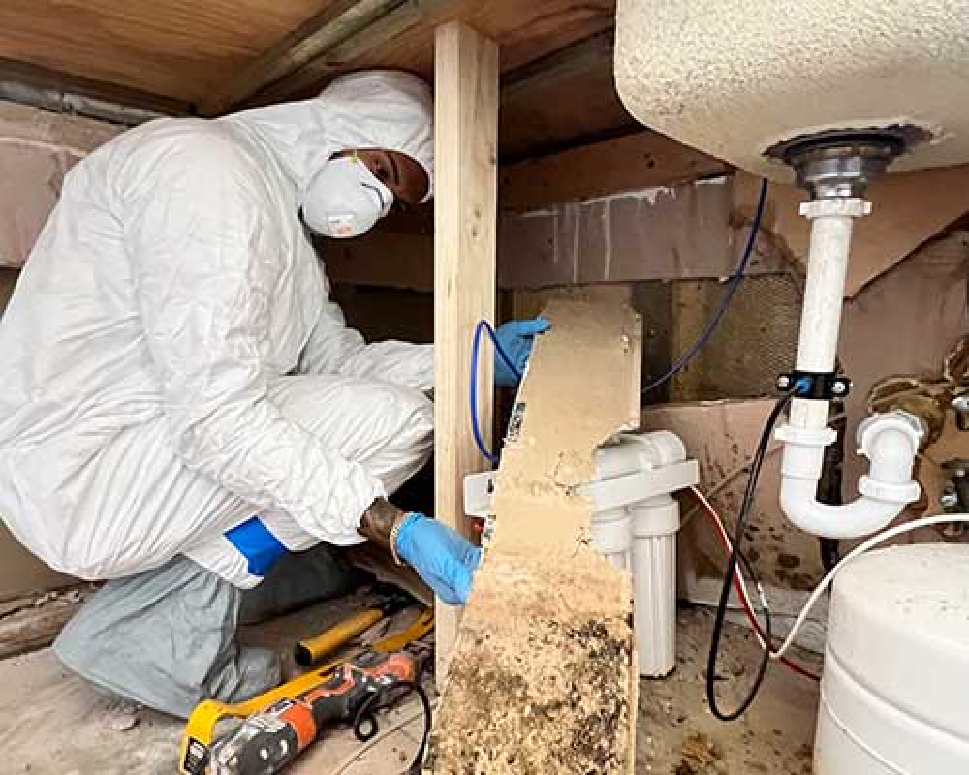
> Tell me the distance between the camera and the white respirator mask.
around 122.2 cm
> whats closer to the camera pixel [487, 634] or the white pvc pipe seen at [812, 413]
pixel [487, 634]
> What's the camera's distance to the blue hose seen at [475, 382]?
around 111.6 cm
